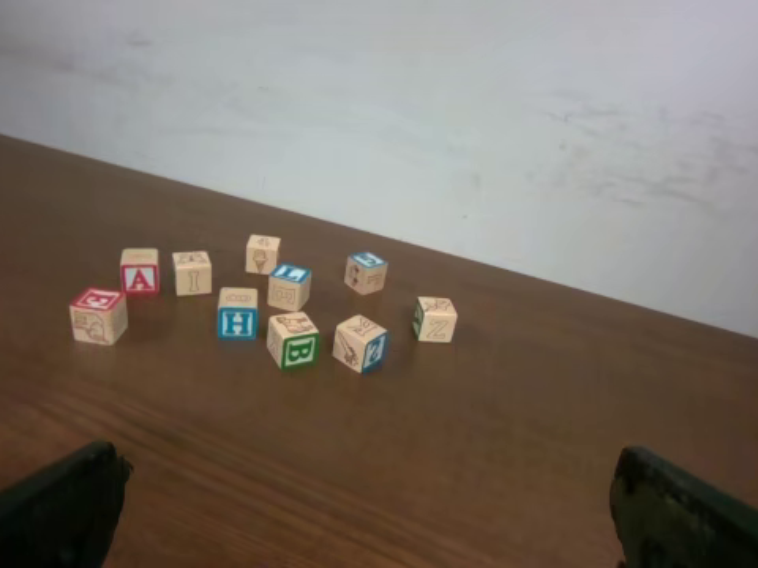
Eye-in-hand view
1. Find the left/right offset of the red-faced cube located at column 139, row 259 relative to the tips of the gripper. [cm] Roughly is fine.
20 to the left
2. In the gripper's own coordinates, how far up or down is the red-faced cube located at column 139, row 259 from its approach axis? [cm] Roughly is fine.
10 down
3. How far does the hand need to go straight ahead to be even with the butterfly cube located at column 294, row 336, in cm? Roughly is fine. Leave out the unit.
26
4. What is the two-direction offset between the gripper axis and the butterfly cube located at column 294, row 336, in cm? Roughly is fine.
5 to the left, 12 down
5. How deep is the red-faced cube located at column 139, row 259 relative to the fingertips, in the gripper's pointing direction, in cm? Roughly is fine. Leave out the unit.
34
